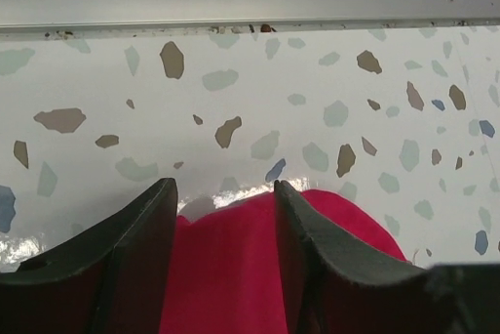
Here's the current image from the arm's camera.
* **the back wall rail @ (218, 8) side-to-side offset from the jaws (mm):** left by 7
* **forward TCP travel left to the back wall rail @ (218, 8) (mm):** 122
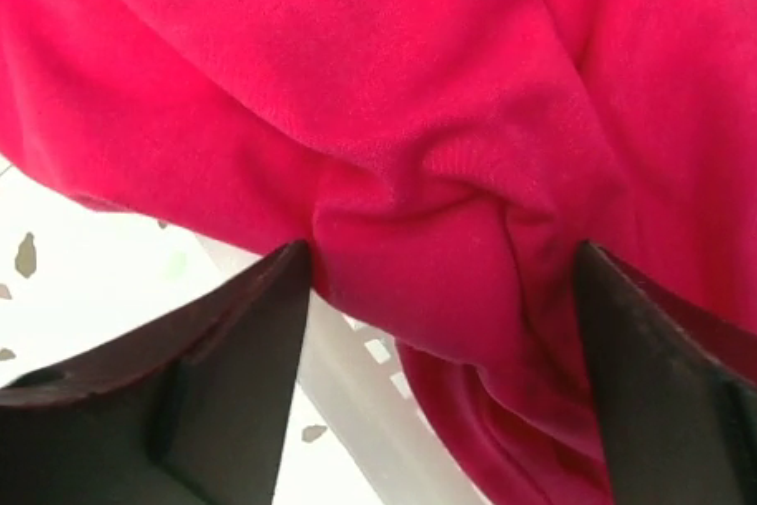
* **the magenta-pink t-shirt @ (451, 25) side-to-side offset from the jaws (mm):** right by 2
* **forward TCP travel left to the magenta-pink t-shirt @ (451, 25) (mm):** 36
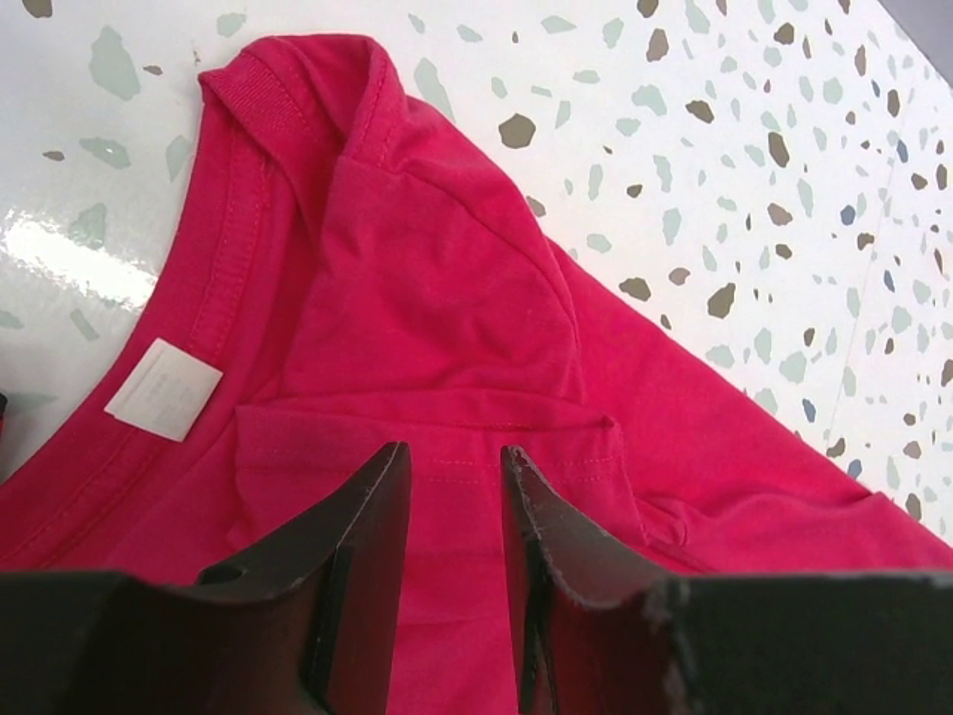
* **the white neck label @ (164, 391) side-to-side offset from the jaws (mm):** left by 86
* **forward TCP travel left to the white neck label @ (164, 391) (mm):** 27
